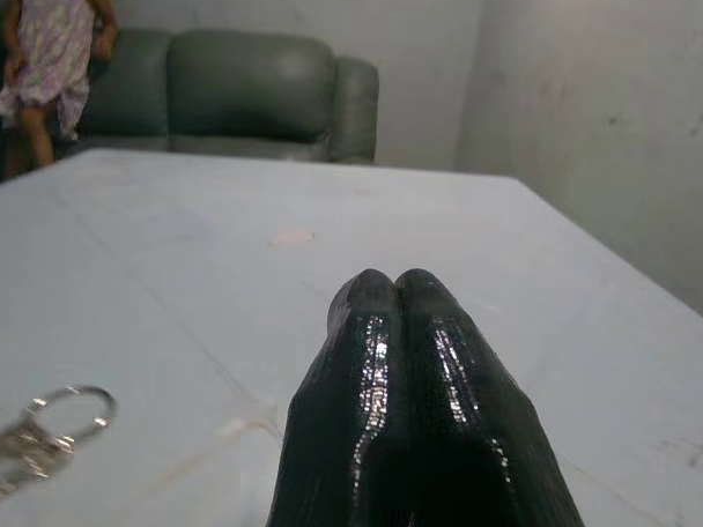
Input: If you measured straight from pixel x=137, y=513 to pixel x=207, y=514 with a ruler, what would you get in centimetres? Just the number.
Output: 2.8
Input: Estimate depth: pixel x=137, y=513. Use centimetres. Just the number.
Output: 19.0
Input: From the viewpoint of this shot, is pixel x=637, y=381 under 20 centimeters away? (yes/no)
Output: No.
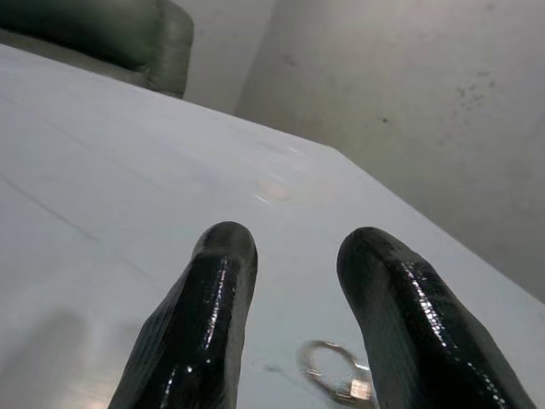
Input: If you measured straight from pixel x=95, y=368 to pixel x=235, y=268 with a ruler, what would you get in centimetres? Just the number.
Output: 12.8
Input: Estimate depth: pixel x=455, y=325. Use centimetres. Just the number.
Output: 6.2
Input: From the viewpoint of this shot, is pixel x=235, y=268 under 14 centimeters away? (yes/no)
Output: Yes.
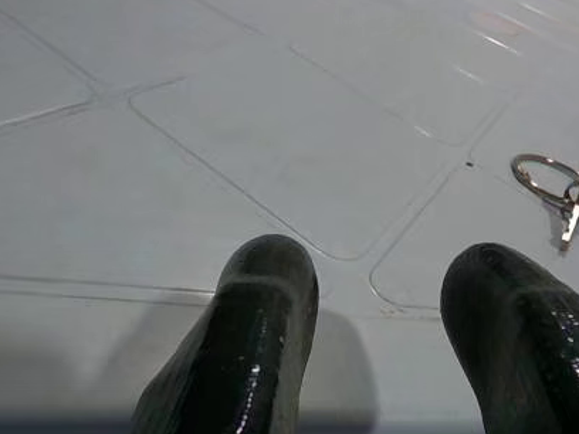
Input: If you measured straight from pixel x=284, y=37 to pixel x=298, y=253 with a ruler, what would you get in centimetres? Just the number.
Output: 23.9
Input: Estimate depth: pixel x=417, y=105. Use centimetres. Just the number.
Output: 28.0
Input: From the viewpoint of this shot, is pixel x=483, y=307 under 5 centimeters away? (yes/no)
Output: No.
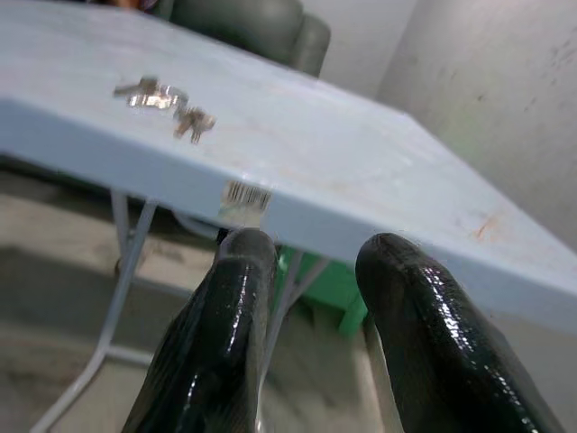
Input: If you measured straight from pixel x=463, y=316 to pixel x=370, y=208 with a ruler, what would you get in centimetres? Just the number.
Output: 22.4
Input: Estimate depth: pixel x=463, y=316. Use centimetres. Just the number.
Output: 6.3
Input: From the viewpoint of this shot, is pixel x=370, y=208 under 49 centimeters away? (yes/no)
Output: Yes.
